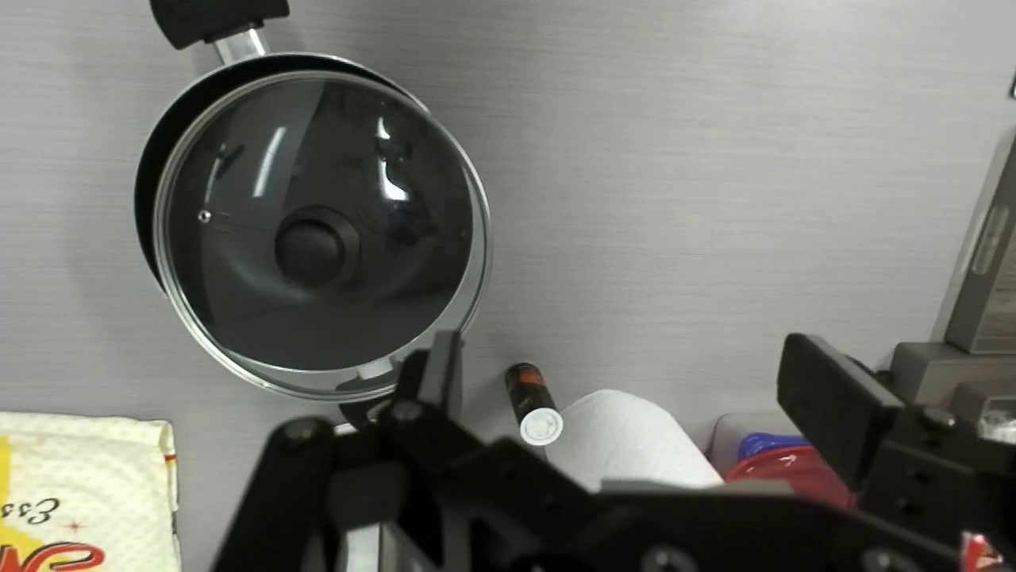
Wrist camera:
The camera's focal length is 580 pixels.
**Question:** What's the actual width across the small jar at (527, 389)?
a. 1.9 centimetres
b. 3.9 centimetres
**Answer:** b

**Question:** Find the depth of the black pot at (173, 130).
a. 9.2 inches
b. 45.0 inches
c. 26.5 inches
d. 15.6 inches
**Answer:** d

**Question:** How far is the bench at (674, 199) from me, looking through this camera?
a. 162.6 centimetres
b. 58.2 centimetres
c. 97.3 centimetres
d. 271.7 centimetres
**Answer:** b

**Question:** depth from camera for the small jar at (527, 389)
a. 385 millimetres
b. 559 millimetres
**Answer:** b

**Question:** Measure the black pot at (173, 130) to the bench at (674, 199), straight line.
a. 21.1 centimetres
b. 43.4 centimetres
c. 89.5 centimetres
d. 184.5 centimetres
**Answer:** b

